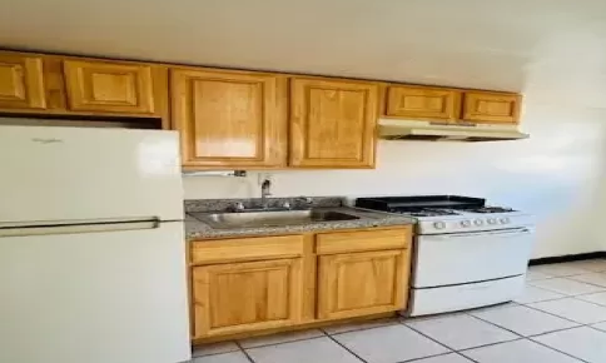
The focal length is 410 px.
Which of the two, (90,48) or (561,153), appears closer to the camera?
(90,48)

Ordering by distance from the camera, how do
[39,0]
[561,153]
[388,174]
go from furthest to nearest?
[561,153] → [388,174] → [39,0]

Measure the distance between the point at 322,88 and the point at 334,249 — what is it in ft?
3.80

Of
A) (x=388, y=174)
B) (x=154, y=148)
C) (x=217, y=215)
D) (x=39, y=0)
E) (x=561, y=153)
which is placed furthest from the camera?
(x=561, y=153)

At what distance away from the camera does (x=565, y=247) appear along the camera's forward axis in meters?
4.71

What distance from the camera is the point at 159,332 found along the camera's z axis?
2.29 meters

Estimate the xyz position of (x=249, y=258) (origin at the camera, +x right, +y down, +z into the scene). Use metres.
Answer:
(-0.33, 0.49, 2.62)

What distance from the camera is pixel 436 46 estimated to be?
87.0 inches

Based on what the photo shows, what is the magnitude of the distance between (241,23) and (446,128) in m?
1.98

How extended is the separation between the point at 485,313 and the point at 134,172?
277 centimetres

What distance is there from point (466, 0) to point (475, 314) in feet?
8.17

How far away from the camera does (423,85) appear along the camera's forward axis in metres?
3.30

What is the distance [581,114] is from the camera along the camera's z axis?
4462 millimetres

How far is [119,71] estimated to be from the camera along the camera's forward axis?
2.53 metres

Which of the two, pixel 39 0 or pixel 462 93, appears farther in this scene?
pixel 462 93

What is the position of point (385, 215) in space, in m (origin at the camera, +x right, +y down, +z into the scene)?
(0.62, 0.26, 3.06)

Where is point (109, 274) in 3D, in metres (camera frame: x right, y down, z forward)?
(-0.98, 0.48, 2.15)

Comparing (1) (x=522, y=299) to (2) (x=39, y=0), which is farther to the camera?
(1) (x=522, y=299)

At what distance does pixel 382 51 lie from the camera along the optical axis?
234 centimetres

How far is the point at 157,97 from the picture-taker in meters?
2.62

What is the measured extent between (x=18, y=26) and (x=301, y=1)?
1.34 meters

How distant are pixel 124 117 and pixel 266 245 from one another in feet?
3.88

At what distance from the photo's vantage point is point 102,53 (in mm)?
2431
